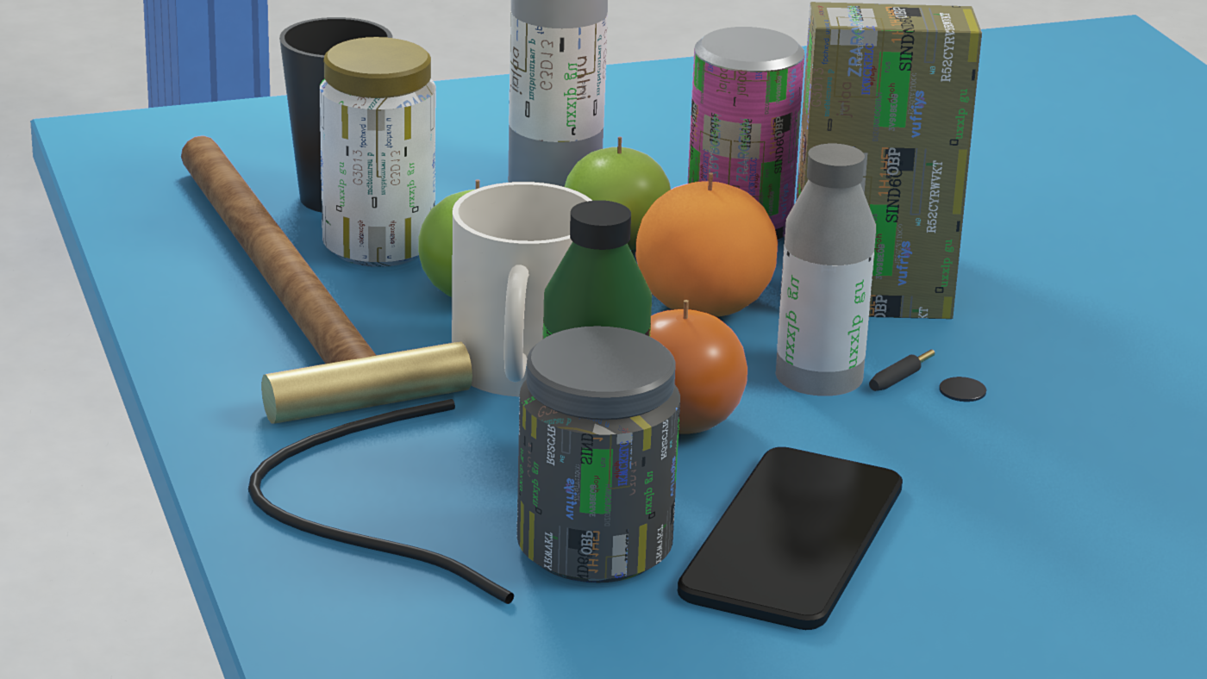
What's the camera's distance to the can at (748, 115)? I need it in centimetres. Tell me briefly.

About 159cm from the camera.

between the jar at (597, 454) and point (850, 408) which is further from camera
Answer in a sentence.

Point (850, 408) sits farther back.

Please tell me the depth of the mug at (506, 274) as seen from the camera. I need it in centimetres. Tell me briefly.

143cm, roughly.

In terms of distance from the camera, does point (184, 674) exceed point (711, 240)? Return a boolean.

True

